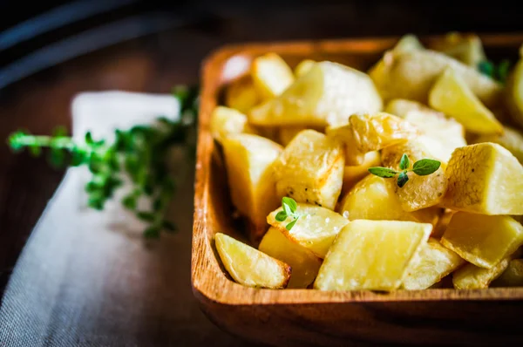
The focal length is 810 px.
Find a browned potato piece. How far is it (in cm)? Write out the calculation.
Position in the image: (311, 169)
Opposite edges: (309, 202), (312, 130)
Size in pixels = √((312 - 309)² + (202 - 130)²) = 72 px
Actual size ≈ 2.6 cm
Depth = focal length · actual size / size in pixels = 810 · 2.6 / 72 = 29.2 cm
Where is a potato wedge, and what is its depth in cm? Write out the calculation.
Position in the image: (424, 76)
Opposite edges: (370, 71), (501, 86)
Size in pixels = √((501 - 370)² + (86 - 71)²) = 132 px
Actual size ≈ 5.5 cm
Depth = focal length · actual size / size in pixels = 810 · 5.5 / 132 = 33.8 cm
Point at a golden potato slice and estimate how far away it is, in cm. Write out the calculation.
Position in the image: (321, 98)
Opposite edges: (247, 115), (373, 85)
Size in pixels = √((373 - 247)² + (115 - 85)²) = 130 px
Actual size ≈ 5.1 cm
Depth = focal length · actual size / size in pixels = 810 · 5.1 / 130 = 31.8 cm
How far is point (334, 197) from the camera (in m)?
0.290
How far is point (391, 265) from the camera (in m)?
0.259
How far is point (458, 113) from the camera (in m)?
0.321
